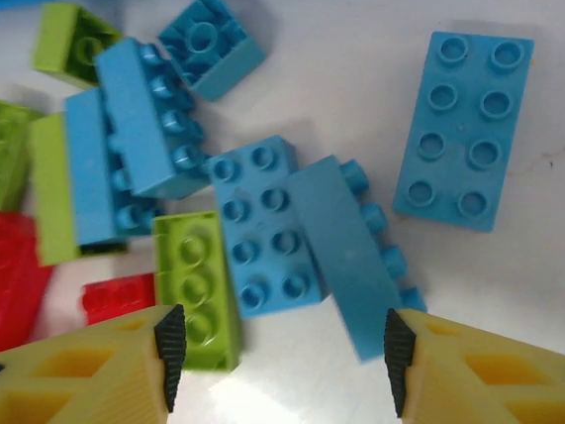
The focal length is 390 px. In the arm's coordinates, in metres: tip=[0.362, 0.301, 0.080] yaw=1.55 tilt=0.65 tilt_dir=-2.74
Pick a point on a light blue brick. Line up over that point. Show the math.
Light blue brick: at (346, 251)
Spot straight below the gripper: (323, 297)
Offset right in the picture ~ 0.010 m
Offset up in the picture ~ 0.017 m
Picture right, in the arm's axes = (cos(yaw), sin(yaw)) = (cos(1.55), sin(1.55)) = (0.021, 1.000)
Picture up, in the arm's axes = (-sin(yaw), cos(yaw)) = (-1.000, 0.021)
Move = offset right * picture right + offset up * picture up = 0.010 * (0.021, 1.000) + 0.017 * (-1.000, 0.021) = (-0.017, 0.010) m
Target = tip + move = (0.362, 0.301) + (-0.017, 0.010) = (0.345, 0.311) m
Length of the move = sqrt((-0.017)**2 + 0.010**2) = 0.01972 m
Already lined up (within 0.02 m)? 0.01972 < 0.02, so yes
